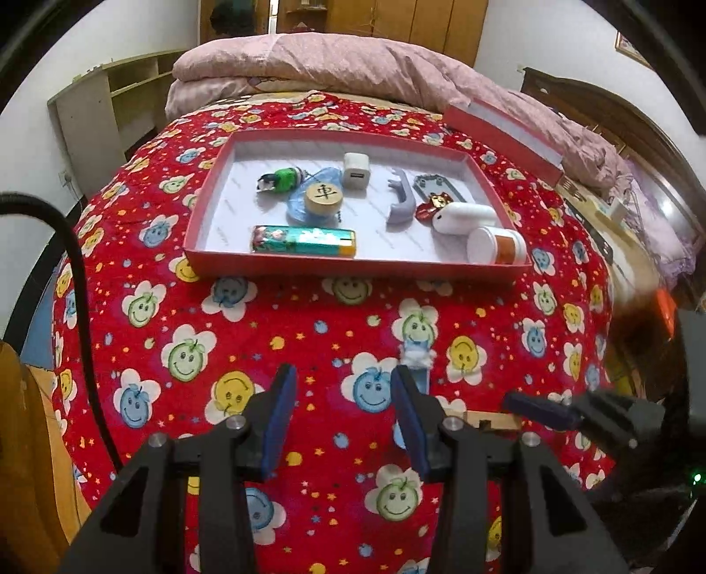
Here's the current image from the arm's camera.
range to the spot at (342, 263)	174 mm
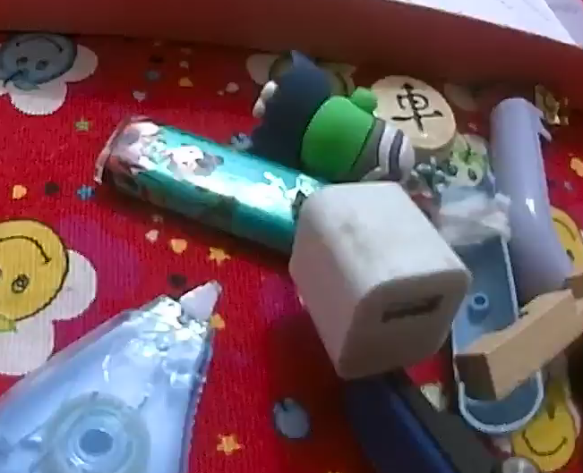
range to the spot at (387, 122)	144 mm
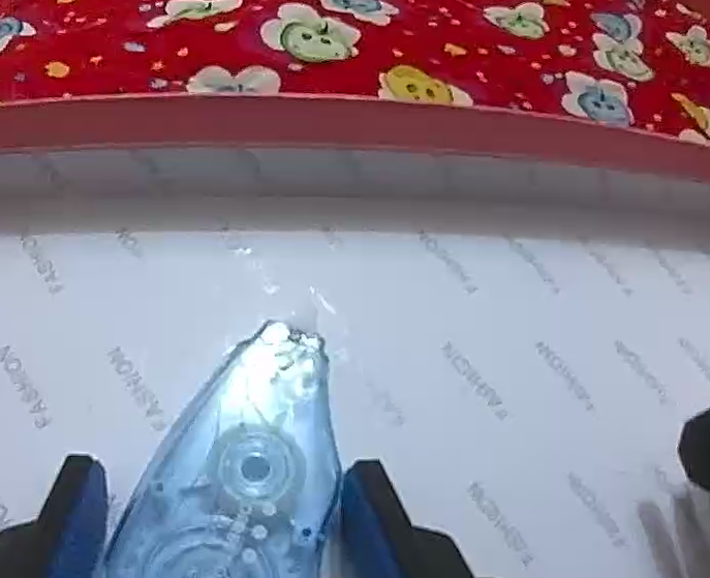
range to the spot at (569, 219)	186 mm
